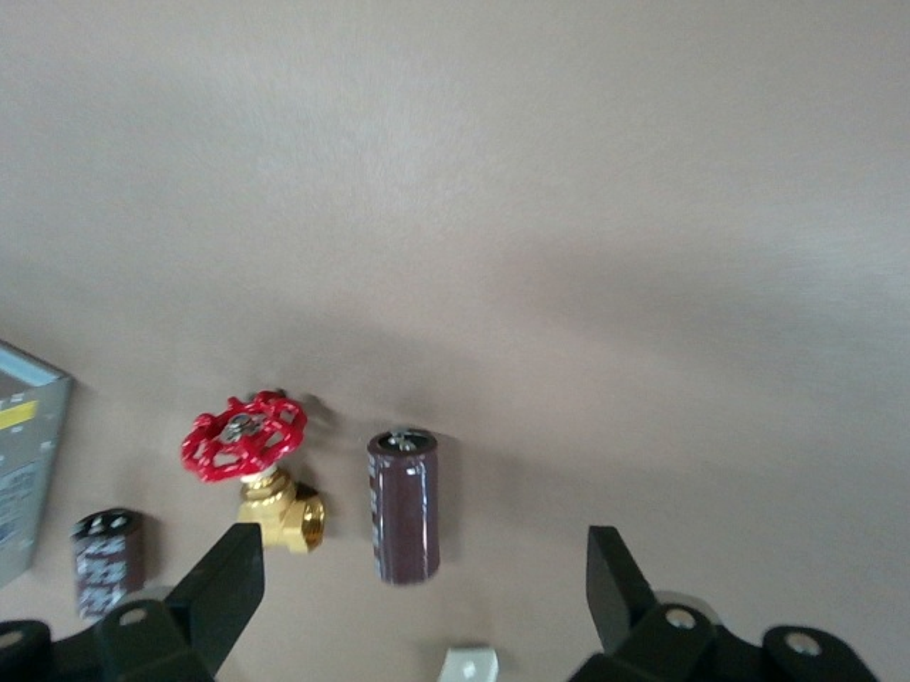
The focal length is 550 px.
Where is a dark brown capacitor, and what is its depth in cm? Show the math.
Position in the image: (404, 505)
Edge pixels: (401, 428), (404, 584)
Size in pixels = √((404 - 401)² + (584 - 428)²) = 156 px
Real size ≈ 6.7 cm
Distance = focal length × real size / size in pixels = 550 × 6.7 / 156 = 23.6 cm
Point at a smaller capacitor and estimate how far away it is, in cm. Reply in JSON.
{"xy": [107, 561], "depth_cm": 26.5}
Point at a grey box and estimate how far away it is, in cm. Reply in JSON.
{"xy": [22, 456], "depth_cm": 26.6}
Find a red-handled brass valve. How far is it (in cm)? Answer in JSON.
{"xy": [258, 471], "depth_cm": 21.7}
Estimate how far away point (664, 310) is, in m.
0.219
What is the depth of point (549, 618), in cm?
26.0
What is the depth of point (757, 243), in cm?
20.8
